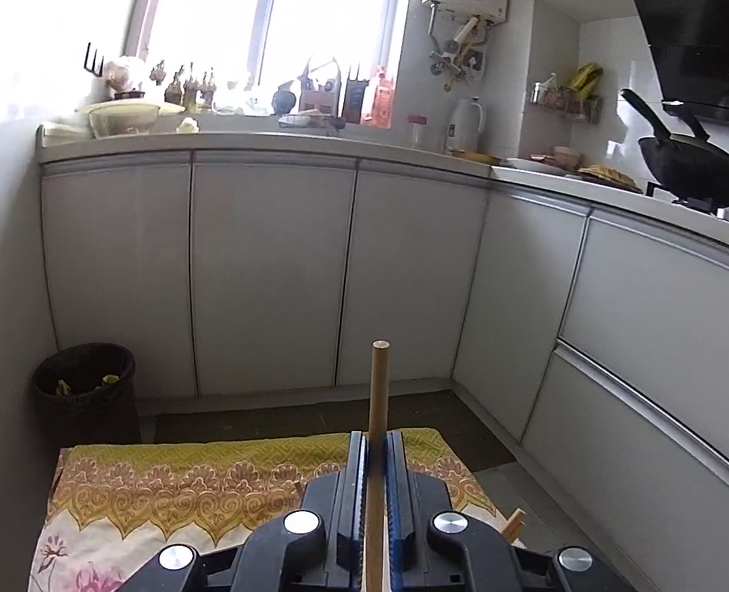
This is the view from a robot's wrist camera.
Am I right that point (451, 89) is closer to the camera than point (201, 240), or not? (Y/N)
N
Compute the depth of point (572, 49) in camera coordinates. Measure in cm. Tell me briefly.
Around 128 centimeters.
Is the gap between the camera and point (178, 81) smaller than 200 centimeters? (Y/N)
Y
